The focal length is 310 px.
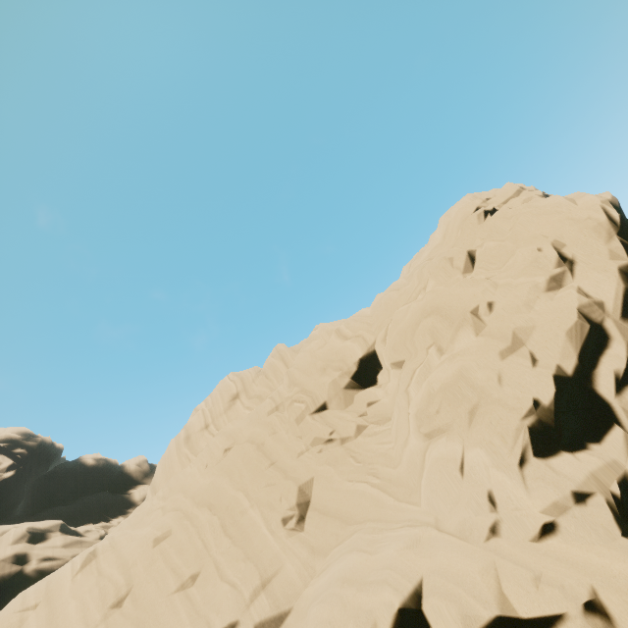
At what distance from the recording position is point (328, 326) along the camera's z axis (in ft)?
73.9

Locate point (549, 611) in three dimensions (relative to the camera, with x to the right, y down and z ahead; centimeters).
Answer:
(504, 639, 674)

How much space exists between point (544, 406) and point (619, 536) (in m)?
3.15

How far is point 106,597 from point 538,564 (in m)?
14.3

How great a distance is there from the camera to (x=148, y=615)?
34.8 ft

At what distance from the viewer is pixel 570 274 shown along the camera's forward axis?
11.6 meters

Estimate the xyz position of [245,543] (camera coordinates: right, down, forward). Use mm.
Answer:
(-2742, 9212, 12625)

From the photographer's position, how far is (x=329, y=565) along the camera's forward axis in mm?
10539

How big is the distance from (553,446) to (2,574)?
62011 millimetres

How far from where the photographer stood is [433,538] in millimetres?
8930

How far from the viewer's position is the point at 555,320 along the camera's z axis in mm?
10406

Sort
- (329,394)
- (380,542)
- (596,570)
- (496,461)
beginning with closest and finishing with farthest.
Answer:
(596,570), (496,461), (380,542), (329,394)

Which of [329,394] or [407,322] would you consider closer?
[407,322]

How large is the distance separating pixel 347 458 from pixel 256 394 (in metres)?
12.5

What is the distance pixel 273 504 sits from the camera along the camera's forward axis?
13.9 metres

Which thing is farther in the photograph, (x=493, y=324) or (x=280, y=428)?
(x=280, y=428)

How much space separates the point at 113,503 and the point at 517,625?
8508cm

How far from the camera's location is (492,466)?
30.2 ft

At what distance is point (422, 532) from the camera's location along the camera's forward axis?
9336mm

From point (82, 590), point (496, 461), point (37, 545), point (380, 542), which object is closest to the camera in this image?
point (496, 461)

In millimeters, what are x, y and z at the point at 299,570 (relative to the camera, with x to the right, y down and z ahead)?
(-508, 9155, 11203)

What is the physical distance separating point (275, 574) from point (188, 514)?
20.3 ft

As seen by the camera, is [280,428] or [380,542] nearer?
[380,542]
